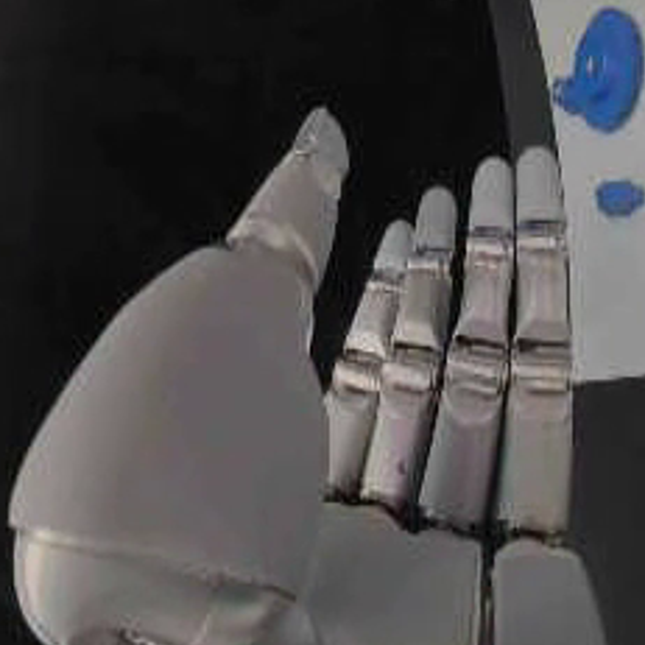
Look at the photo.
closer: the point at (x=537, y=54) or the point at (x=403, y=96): The point at (x=537, y=54).
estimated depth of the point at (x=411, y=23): 798 mm.
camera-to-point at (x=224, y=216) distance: 753 mm.
